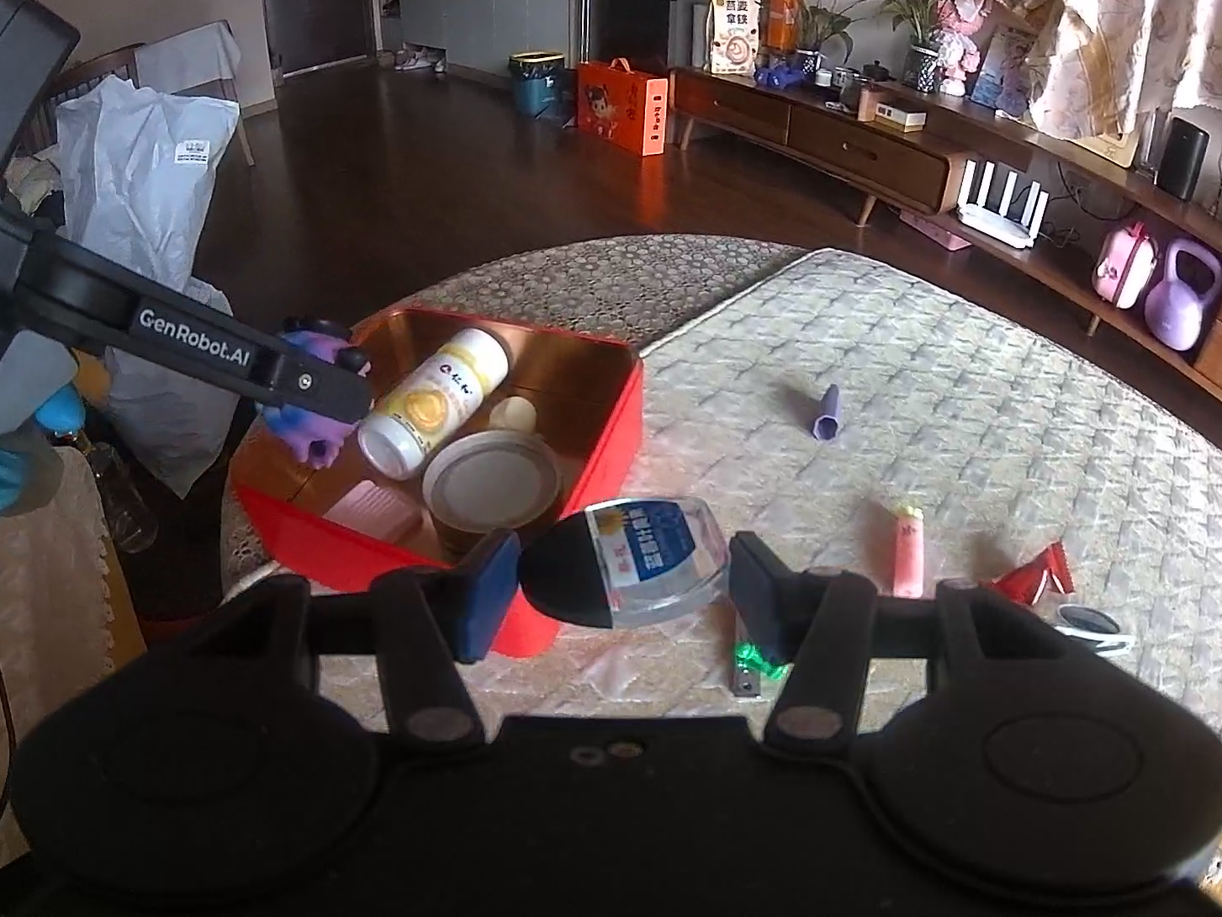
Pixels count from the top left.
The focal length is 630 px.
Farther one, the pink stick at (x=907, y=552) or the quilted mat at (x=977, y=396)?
quilted mat
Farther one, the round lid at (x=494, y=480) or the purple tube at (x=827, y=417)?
purple tube
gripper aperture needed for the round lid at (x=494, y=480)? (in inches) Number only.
3.0
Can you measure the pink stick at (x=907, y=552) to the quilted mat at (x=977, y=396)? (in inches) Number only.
7.8
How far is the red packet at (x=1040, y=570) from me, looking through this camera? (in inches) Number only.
11.5
